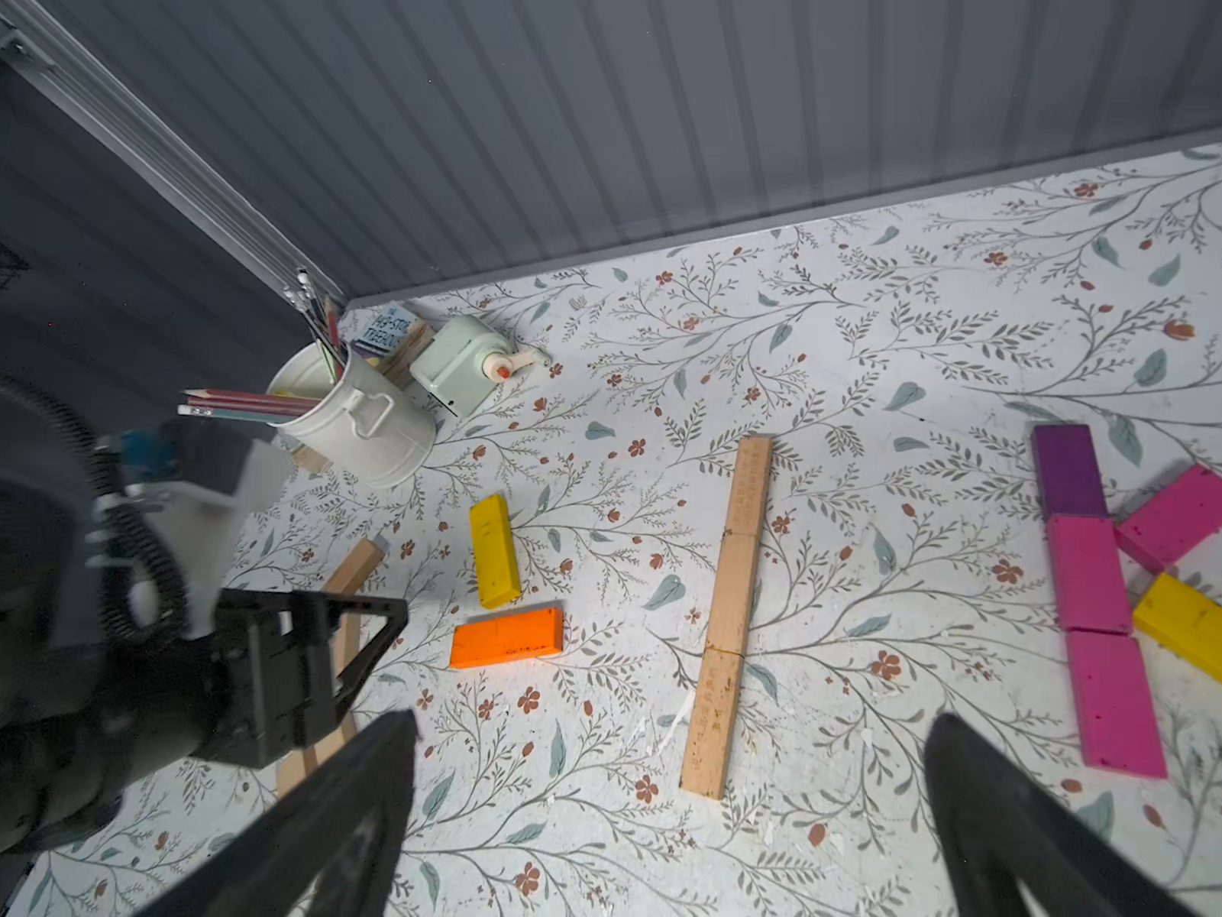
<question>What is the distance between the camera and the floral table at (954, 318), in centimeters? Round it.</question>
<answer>Maybe 41 centimeters.</answer>
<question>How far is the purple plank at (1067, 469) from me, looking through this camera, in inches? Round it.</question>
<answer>That's 12 inches.</answer>
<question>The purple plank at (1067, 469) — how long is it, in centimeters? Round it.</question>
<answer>It measures roughly 6 centimeters.</answer>
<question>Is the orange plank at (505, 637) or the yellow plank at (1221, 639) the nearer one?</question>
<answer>The yellow plank is nearer.</answer>
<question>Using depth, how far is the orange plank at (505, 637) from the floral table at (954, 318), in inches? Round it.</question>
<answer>17 inches or so.</answer>
